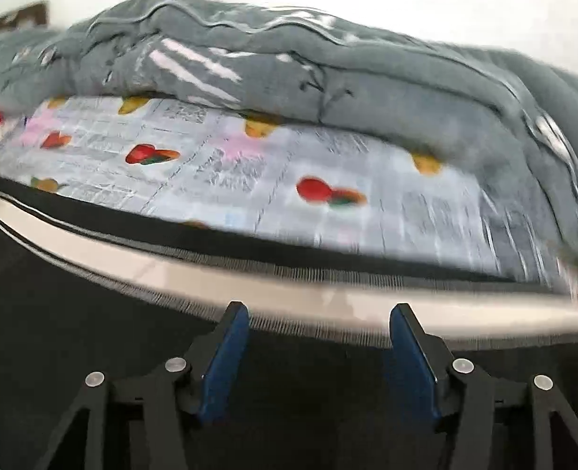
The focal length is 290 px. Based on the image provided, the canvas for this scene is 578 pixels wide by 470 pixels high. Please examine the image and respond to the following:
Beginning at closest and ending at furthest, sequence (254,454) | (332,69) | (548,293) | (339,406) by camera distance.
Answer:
1. (254,454)
2. (339,406)
3. (548,293)
4. (332,69)

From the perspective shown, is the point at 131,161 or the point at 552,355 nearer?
the point at 552,355

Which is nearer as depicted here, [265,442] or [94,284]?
[265,442]

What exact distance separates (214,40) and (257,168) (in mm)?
222

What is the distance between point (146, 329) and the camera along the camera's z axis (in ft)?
0.57

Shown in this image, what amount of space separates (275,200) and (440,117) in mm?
235

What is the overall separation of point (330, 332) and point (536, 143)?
40.8 centimetres

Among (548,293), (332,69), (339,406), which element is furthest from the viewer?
(332,69)

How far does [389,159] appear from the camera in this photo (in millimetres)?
371

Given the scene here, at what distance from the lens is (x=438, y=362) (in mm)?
70

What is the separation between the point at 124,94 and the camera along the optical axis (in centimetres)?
43.2

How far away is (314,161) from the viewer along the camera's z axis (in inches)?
14.53

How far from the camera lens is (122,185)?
1.007 ft

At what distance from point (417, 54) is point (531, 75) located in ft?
0.95

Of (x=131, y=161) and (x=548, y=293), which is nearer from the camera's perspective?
(x=548, y=293)

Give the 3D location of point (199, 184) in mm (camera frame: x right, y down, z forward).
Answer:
(-103, -56, 319)

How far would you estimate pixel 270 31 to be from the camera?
13.35 inches

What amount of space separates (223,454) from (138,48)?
21.95 inches

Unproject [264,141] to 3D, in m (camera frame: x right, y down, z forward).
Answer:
(-0.034, -0.128, 0.385)

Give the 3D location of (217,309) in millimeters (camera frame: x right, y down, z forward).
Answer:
(-50, 51, 194)

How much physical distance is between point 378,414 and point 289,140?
343 millimetres

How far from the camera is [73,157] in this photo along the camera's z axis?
1.122 feet

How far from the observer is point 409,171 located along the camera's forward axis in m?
0.36
